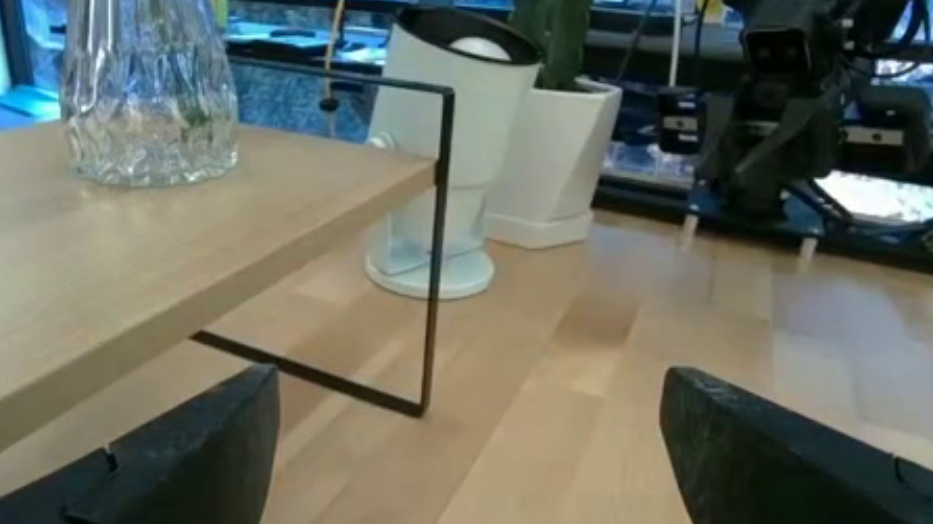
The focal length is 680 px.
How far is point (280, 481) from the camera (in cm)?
33.2
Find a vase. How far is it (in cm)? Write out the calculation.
Location: (147, 78)
Opposite edges: (67, 39), (222, 39)
Span in pixels = 222 - 67 = 155 px
Actual span ~ 5.7 cm
Depth = focal length * actual span / span in pixels = 680 * 5.7 / 155 = 25.0 cm
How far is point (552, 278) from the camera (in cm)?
57.0
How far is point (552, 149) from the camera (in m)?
0.581
